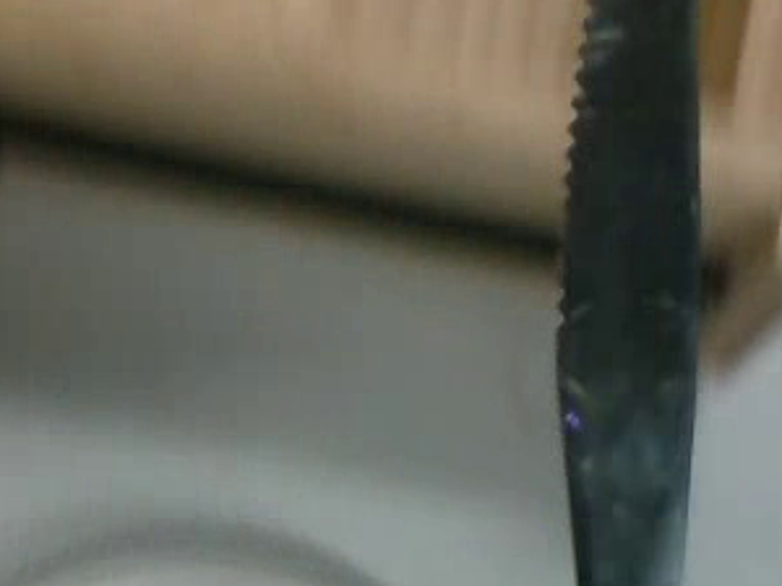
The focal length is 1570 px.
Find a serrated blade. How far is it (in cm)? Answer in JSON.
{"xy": [639, 319], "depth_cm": 17.1}
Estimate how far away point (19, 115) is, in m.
0.416
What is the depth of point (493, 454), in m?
0.445
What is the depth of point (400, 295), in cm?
45.2
